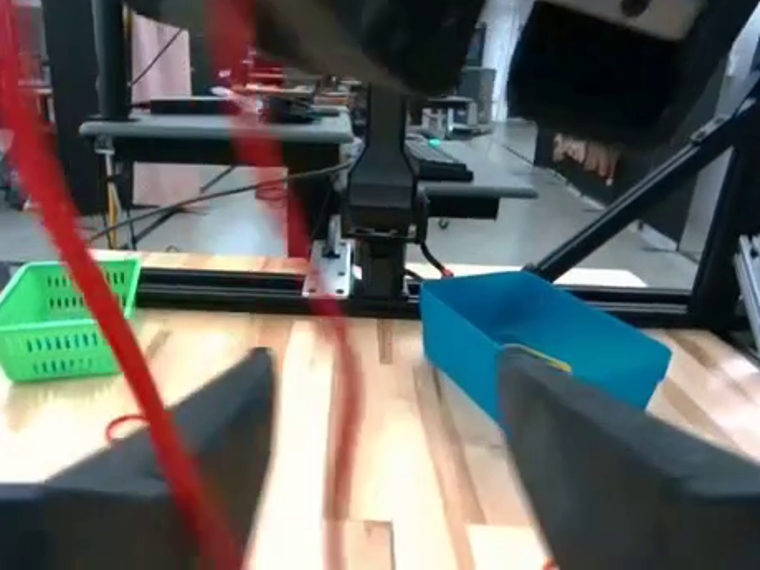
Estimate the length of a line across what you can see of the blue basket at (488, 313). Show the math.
Actual size ≈ 17.9 cm
Opposite edges: (425, 351), (646, 335)
Size in the image = √((646 − 425)² + (351 − 335)²) = 222 px
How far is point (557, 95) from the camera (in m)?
0.129
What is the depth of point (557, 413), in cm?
8.2
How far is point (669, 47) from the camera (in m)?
0.119
